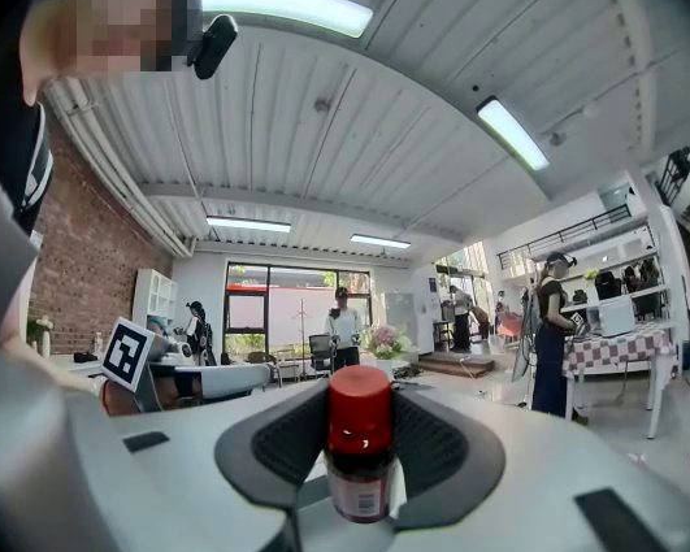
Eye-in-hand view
Q1. Depth-wise, which is further back, point column 443, row 244 or point column 494, row 395?
A1. point column 443, row 244

Q2. Depth-wise, which is further back, point column 293, row 231 or point column 322, row 137?
A2. point column 293, row 231

Q3. Depth-wise, which is further back, point column 425, row 257 or point column 269, row 199?
A3. point column 425, row 257

Q4. i need the depth for point column 357, row 264
Report lengths in m. Digits only.
A4. 4.99

